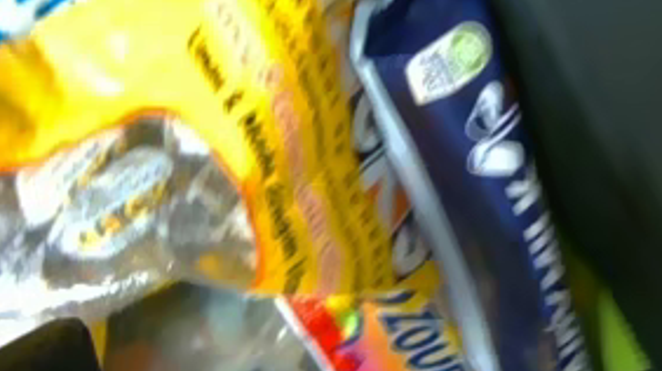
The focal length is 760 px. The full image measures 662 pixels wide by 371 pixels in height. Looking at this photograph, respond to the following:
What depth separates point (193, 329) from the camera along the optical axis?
8.00 inches

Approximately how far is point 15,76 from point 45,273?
0.042m

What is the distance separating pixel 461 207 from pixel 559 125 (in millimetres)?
30

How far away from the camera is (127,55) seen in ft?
0.525

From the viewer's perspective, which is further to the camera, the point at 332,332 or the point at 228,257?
the point at 332,332

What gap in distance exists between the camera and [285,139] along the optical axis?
15.4cm

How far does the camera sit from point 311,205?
162mm

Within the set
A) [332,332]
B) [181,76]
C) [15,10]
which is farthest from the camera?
[332,332]

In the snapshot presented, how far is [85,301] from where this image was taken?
162 millimetres

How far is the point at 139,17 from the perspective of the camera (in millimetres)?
160

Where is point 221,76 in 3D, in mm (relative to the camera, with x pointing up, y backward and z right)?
(21, -152, -21)

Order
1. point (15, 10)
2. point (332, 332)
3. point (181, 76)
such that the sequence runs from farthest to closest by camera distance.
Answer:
point (332, 332), point (15, 10), point (181, 76)

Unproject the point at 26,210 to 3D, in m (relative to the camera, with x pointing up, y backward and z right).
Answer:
(-0.004, -0.161, -0.058)

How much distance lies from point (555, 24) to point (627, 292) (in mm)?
81

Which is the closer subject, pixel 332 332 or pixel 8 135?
pixel 8 135

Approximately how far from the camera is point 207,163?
15.4 centimetres

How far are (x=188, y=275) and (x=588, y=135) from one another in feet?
0.297

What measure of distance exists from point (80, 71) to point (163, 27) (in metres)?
0.021

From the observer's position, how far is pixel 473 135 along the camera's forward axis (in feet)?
0.534

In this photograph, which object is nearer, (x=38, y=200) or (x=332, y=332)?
(x=38, y=200)

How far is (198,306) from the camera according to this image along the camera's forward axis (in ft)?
0.671

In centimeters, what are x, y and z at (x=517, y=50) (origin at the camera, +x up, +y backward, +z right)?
(3.0, -16.4, 4.2)

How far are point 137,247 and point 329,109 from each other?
0.046 metres
